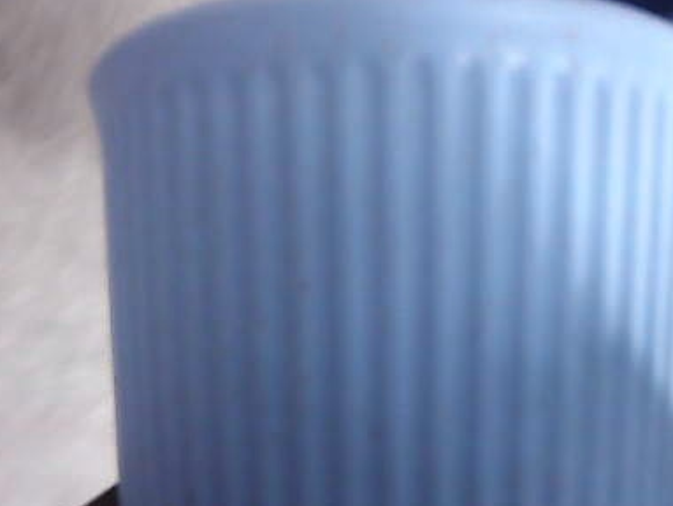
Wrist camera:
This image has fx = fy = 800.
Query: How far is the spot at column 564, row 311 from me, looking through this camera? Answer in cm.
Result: 6.1 centimetres
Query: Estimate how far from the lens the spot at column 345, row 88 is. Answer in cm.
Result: 5.8 centimetres
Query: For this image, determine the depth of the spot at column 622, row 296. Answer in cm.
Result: 6.3 centimetres
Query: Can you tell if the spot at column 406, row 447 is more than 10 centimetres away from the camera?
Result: No
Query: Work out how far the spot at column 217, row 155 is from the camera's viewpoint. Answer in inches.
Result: 2.4 inches
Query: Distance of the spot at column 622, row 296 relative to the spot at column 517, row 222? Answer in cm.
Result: 1.2 centimetres
